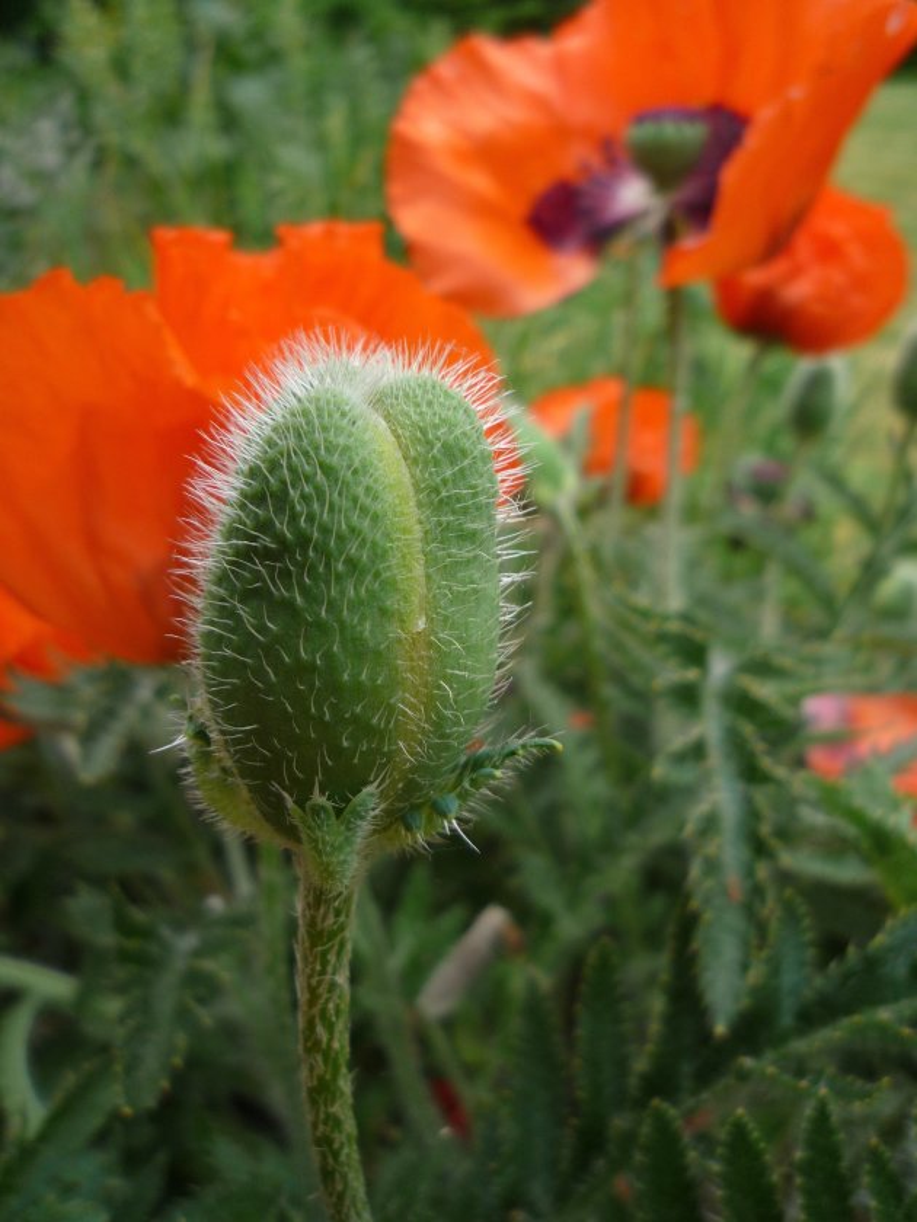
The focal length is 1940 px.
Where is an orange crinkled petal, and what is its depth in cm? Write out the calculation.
Pixel: (304, 300)
Edges: (156, 268), (491, 349)
Size in the image = sqrt((491 - 156)**2 + (349 - 268)**2) = 345 px
Physical size ~ 5.4 cm
Distance = focal length * physical size / size in the image = 1940 * 5.4 / 345 = 30.4 cm
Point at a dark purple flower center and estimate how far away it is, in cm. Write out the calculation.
Pixel: (644, 179)
Edges: (539, 234), (745, 124)
Size in the image = sqrt((745 - 539)**2 + (234 - 124)**2) = 234 px
Physical size ~ 5.0 cm
Distance = focal length * physical size / size in the image = 1940 * 5.0 / 234 = 41.5 cm
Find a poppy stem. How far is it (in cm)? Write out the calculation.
Pixel: (674, 456)
Edges: (671, 610), (677, 290)
Size in the image = sqrt((677 - 671)**2 + (610 - 290)**2) = 320 px
Physical size ~ 6.7 cm
Distance = focal length * physical size / size in the image = 1940 * 6.7 / 320 = 40.6 cm
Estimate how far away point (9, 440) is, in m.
0.287
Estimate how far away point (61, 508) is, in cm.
29.3
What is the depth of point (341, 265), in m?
0.310
